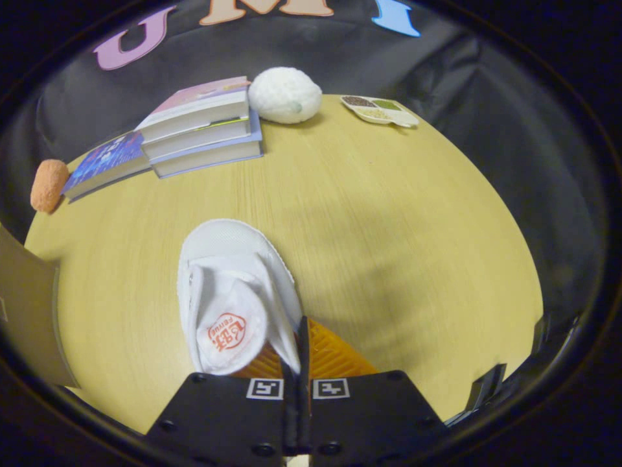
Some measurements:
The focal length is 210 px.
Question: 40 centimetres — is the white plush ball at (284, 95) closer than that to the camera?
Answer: Yep.

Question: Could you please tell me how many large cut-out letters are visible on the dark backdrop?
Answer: There are three large letters on the dark backdrop.

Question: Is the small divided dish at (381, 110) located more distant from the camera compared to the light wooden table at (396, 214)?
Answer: Yep.

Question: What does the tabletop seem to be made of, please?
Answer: Light-colored wood

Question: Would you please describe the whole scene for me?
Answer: A black gripper with orange fingers reaches over a table, close to a white slipper-like item with a red logo. Farther back are some books, a rounded white object, an orange object and a small sectioned dish. Dark material surrounds the table, with colorful letters on it at the back.

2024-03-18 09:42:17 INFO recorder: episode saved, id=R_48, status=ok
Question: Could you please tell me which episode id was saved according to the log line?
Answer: The saved episode id is R_48.

